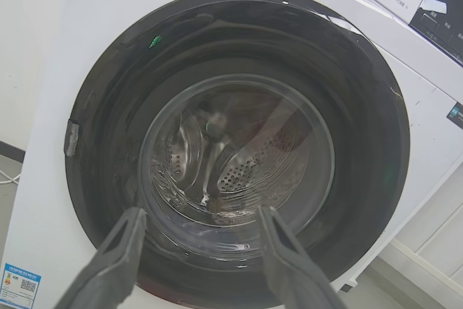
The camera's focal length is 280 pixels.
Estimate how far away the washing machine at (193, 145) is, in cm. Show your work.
True span ~ 62.5 cm
Edges: (37, 108), (423, 201)
Span in pixels = sqrt((423 - 37)**2 + (201 - 108)**2) = 397 px
Distance from the camera = focal length * true span / span in pixels = 280 * 62.5 / 397 = 44.1 cm
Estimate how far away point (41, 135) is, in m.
0.42
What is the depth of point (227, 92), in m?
0.41
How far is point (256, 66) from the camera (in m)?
0.37
